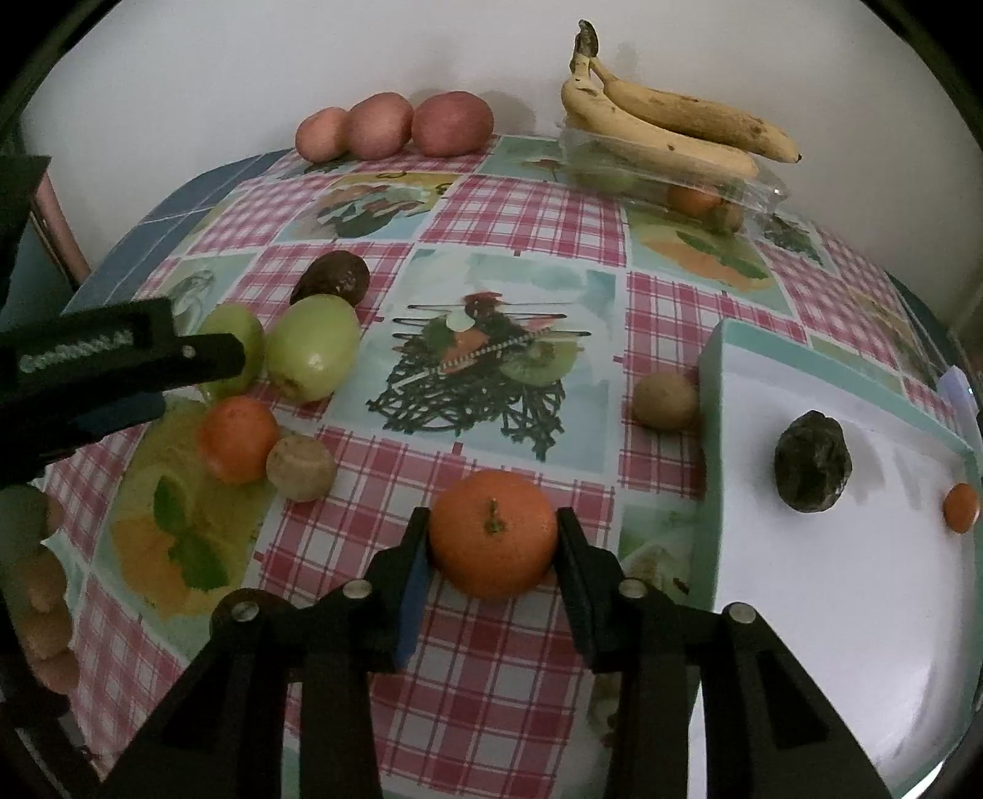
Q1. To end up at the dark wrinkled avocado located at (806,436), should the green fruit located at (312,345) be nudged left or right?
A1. Right.

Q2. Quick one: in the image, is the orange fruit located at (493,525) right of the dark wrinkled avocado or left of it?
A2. Left.

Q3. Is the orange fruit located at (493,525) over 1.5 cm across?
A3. Yes.

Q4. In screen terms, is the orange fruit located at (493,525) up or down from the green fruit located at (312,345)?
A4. Down.

